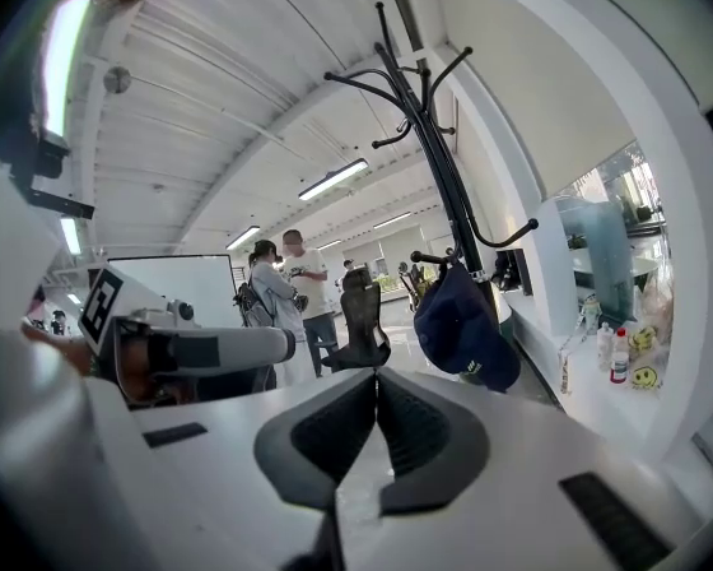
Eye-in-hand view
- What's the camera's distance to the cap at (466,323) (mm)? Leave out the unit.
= 298
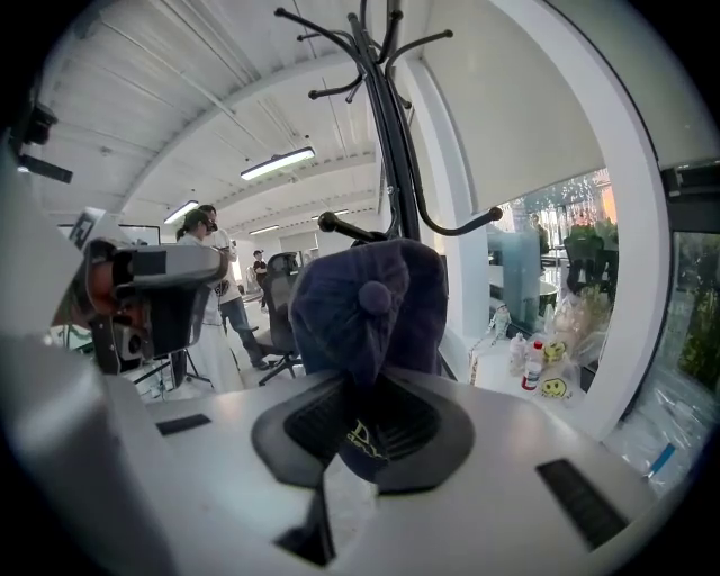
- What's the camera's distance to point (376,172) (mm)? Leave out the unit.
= 3154
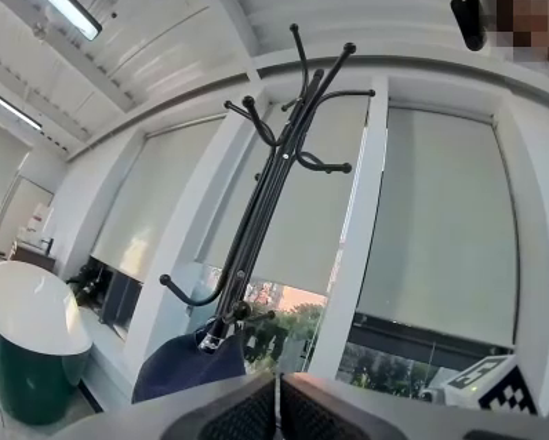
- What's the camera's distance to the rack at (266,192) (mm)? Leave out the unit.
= 406
